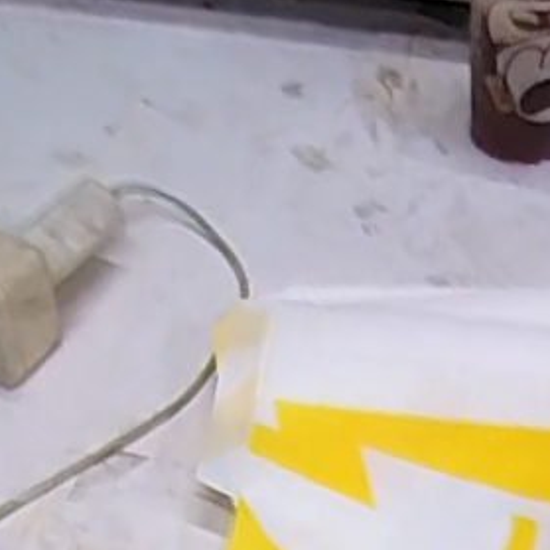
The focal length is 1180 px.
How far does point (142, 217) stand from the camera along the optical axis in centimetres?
64.4

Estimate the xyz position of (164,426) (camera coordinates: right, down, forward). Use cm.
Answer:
(-4.9, 6.8, 52.4)

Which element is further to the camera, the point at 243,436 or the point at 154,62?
the point at 154,62

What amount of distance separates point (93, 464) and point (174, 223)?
0.562 ft

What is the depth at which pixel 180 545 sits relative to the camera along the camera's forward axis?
471 millimetres

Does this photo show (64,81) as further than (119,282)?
Yes

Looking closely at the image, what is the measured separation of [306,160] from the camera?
0.70 m

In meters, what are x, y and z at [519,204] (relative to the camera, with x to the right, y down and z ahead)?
(0.136, -0.039, 0.661)

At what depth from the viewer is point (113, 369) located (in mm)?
560

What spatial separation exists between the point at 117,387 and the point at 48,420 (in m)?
0.04

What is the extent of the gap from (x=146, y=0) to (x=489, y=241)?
1.137 feet

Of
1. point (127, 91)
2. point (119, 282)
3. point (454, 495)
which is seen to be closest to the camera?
point (454, 495)

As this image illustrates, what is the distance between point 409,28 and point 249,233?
0.827 feet

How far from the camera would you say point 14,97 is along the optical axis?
761 millimetres

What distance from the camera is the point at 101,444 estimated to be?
520mm

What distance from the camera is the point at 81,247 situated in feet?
1.89

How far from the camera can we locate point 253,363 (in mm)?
511

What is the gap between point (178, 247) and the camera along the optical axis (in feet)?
2.07

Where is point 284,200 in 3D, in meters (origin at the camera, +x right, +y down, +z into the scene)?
(0.006, -0.041, 0.658)

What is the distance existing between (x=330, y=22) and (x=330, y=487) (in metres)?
0.44

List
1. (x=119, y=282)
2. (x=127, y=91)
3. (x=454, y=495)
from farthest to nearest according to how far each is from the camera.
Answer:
(x=127, y=91) → (x=119, y=282) → (x=454, y=495)

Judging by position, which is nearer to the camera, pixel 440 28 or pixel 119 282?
pixel 119 282
